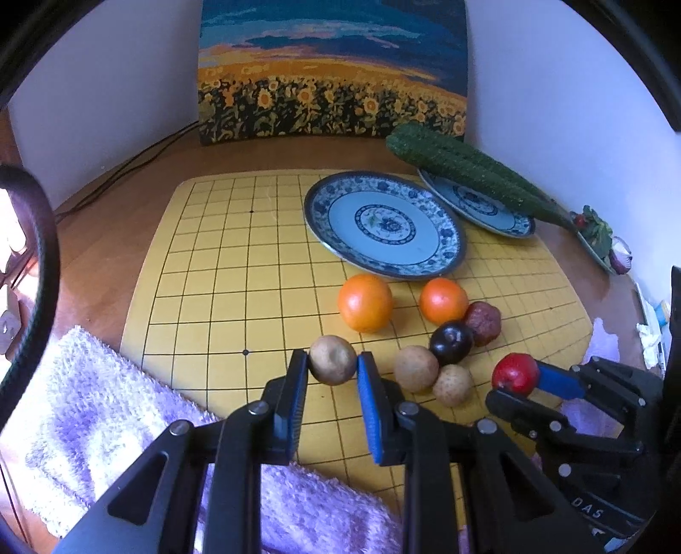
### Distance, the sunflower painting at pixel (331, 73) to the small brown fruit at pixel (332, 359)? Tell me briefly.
Around 41.0 cm.

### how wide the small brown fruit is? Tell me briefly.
roughly 2.1 cm

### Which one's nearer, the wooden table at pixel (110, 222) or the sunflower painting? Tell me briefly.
The wooden table.

